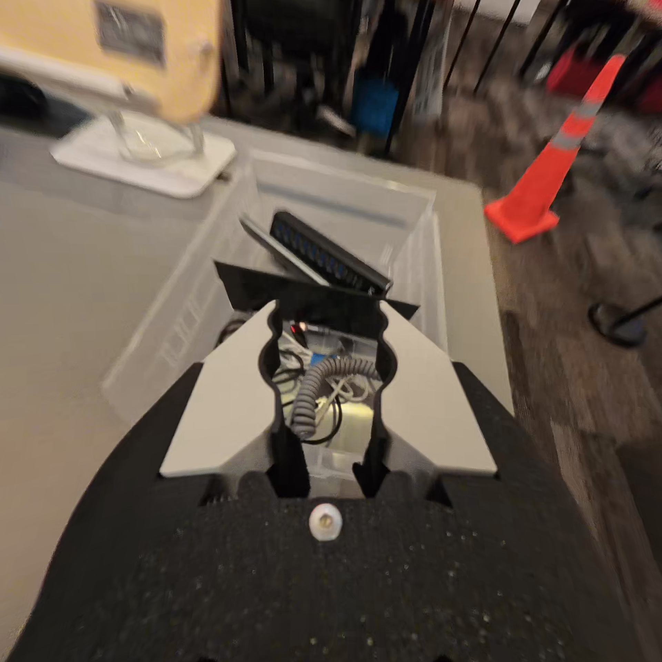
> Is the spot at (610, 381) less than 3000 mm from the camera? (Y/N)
Y
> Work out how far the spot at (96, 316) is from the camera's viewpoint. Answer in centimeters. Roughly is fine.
29
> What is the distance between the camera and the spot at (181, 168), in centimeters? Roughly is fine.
43
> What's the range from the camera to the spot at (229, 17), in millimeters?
2422
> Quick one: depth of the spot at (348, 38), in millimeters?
1320
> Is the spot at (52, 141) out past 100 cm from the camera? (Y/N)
N
